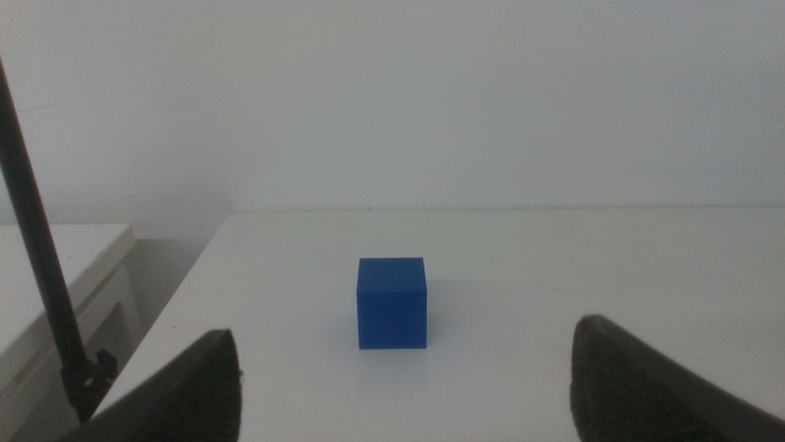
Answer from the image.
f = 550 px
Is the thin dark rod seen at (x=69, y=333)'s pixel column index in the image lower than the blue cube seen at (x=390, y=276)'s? yes
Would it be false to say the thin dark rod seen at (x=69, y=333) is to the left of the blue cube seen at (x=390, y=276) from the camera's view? no
